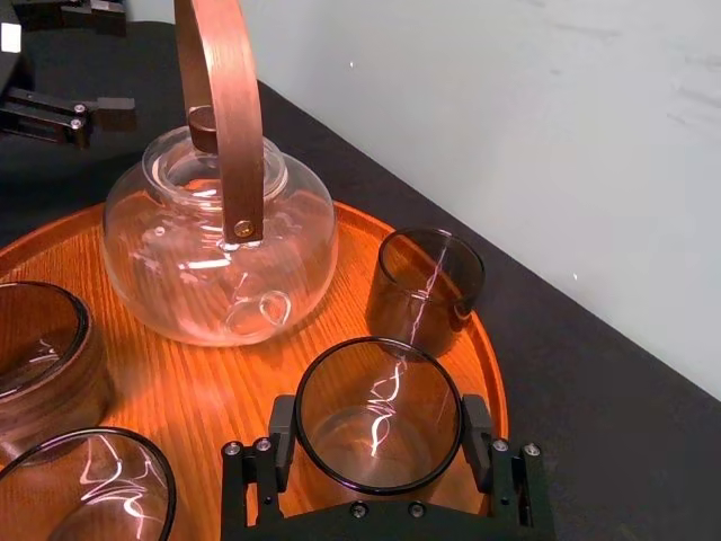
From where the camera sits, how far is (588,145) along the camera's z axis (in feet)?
1.017

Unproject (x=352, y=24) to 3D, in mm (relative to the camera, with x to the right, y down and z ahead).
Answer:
(-11, -249, 433)

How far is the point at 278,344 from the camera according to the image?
281mm

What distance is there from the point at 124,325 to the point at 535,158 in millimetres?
316

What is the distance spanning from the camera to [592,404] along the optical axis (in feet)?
0.931

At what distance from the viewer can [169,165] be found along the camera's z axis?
0.240 meters

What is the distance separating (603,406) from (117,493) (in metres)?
0.281

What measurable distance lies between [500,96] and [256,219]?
9.32 inches

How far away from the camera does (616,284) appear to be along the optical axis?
0.333 meters

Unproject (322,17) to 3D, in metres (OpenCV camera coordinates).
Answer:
(-0.042, -0.272, 0.461)

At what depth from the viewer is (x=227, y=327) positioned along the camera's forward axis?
242mm

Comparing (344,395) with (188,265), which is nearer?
(344,395)

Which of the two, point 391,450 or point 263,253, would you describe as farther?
point 263,253

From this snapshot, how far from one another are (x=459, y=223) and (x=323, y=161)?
15.4 centimetres

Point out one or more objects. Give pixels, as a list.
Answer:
- glass (380, 407)

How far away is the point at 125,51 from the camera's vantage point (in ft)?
1.946

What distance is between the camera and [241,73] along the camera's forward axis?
173mm

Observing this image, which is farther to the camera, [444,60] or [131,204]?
[444,60]
